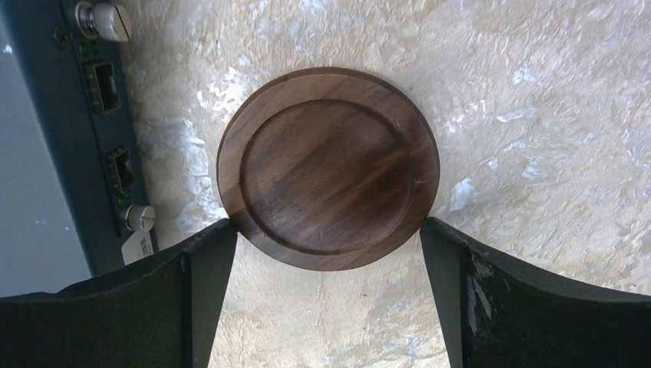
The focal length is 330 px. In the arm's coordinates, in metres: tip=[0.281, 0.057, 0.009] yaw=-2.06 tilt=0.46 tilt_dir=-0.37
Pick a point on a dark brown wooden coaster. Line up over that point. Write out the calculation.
Dark brown wooden coaster: at (328, 165)
Going straight down, the gripper lands at: (328, 223)
Offset right in the image ≈ 0.001 m
Offset up in the image ≈ 0.030 m
Image right, in the arm's axes = (cos(yaw), sin(yaw)) = (cos(-2.06), sin(-2.06)) = (-0.470, -0.883)
Image up, in the arm's axes = (-sin(yaw), cos(yaw)) = (0.883, -0.470)
Move = offset right · image right + offset up · image up = 0.001 · (-0.470, -0.883) + 0.030 · (0.883, -0.470) = (0.026, -0.015) m
Goal = tip + move = (0.281, 0.057) + (0.026, -0.015) = (0.307, 0.042) m
Distance to move = √(0.026² + (-0.015)²) = 0.030 m
Lined up before the move (within 0.02 m)? 0.030 ≥ 0.02, so no
